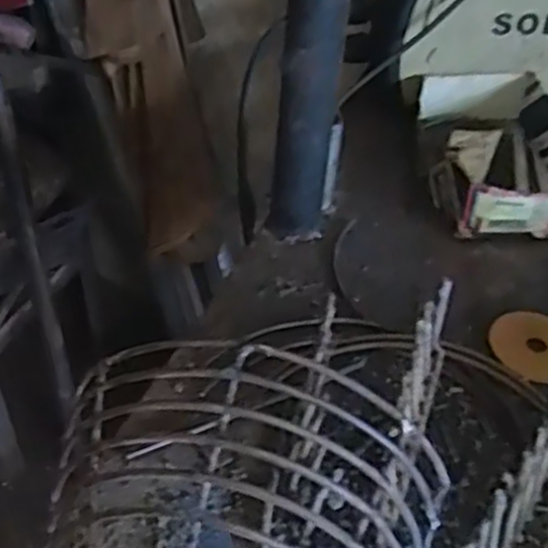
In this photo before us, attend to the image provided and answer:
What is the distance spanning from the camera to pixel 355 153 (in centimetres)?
97.2

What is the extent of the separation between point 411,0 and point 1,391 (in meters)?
1.070

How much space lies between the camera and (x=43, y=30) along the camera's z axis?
135.6 cm

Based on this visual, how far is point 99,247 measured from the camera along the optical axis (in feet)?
5.604

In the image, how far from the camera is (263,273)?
71.8 centimetres

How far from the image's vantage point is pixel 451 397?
2.010ft

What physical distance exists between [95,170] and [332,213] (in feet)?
2.897

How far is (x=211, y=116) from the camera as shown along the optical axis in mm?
1276

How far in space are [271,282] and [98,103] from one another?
0.777 meters

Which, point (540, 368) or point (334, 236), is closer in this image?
point (540, 368)

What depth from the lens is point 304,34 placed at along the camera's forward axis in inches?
24.89

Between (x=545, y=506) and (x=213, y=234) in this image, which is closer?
(x=545, y=506)

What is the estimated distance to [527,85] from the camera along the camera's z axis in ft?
2.985

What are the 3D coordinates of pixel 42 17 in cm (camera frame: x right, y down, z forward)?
(-40.6, -45.2, 133.0)

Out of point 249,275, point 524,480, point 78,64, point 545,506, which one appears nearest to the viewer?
point 524,480

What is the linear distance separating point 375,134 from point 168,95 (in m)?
0.385

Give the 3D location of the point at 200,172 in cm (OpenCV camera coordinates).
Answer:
(-12.3, -17.2, 129.5)

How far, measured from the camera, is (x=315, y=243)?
0.756 meters

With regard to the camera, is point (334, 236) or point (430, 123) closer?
point (334, 236)

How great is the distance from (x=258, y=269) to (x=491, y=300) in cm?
21.3

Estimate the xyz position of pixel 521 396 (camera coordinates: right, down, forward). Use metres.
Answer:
(0.193, 0.096, 0.616)

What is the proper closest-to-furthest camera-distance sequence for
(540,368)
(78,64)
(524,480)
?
1. (524,480)
2. (540,368)
3. (78,64)

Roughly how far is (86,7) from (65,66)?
192 millimetres
